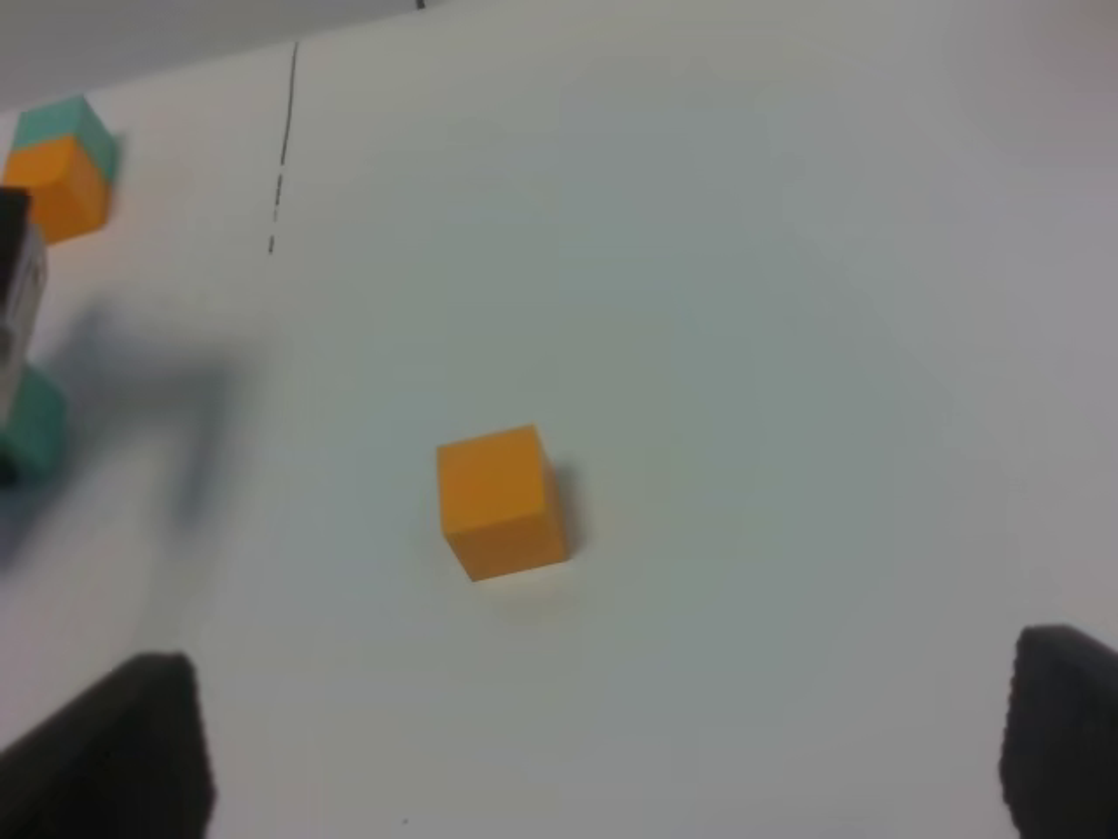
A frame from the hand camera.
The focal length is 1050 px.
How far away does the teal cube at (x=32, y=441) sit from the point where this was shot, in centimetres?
Maybe 48.6 centimetres.
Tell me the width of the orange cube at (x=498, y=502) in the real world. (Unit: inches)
Around 1.7 inches, I'd say.
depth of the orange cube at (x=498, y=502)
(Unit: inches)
Around 15.0 inches.
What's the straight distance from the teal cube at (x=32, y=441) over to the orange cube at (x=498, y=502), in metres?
Roughly 0.244 metres.
